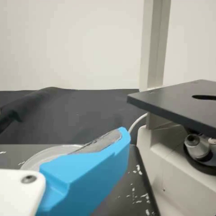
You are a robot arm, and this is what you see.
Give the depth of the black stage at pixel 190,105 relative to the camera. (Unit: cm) It's roughly 25.6 centimeters from the lens.
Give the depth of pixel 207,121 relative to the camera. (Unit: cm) It's roughly 20.6 centimeters from the lens.
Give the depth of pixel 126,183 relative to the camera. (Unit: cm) It's roughly 20.1 centimeters from the lens.
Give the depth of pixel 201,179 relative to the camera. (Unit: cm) It's roughly 25.9 centimeters from the lens.
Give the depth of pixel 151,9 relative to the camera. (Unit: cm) It's roughly 32.9 centimeters from the lens.
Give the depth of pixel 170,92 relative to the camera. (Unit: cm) It's roughly 32.7 centimeters from the lens.
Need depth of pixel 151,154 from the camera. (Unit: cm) Roughly 33.5 centimeters from the viewpoint.
